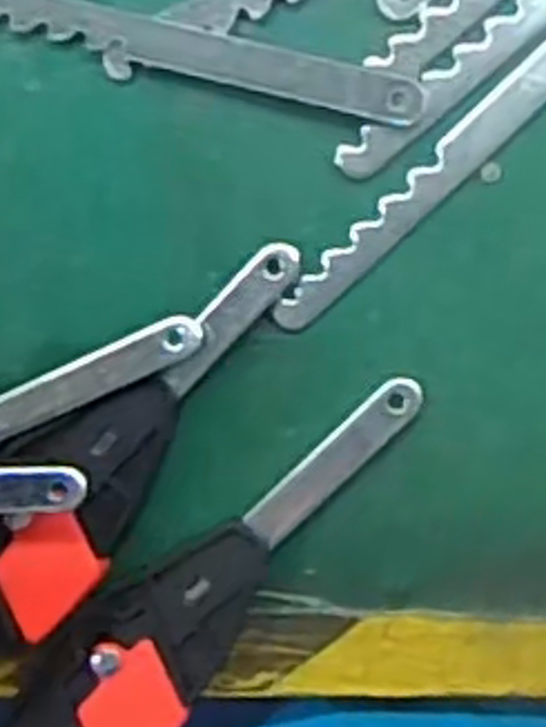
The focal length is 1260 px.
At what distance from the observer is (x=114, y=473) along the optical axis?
36.4 cm

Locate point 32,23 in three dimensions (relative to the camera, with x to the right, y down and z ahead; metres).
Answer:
(-0.067, -0.094, 0.365)

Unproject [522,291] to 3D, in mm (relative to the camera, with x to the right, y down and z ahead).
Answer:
(71, -20, 356)

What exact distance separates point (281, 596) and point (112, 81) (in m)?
0.155

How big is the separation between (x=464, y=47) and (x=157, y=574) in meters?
0.172

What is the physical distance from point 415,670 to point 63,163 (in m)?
0.179

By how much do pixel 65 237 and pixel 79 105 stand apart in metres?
0.037

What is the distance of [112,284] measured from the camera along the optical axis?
0.371 m

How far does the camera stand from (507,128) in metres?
0.353

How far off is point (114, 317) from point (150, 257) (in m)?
0.020

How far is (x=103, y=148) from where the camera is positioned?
366 millimetres

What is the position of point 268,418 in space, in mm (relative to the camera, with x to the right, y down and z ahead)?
(-1, 16, 366)

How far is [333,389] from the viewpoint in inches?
14.38

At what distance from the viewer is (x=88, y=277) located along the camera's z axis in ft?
1.216

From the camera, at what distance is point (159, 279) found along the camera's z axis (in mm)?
370

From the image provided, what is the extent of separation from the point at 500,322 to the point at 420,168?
4.9 cm

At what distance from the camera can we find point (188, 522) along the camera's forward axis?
0.366 m

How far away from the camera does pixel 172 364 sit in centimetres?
35.9
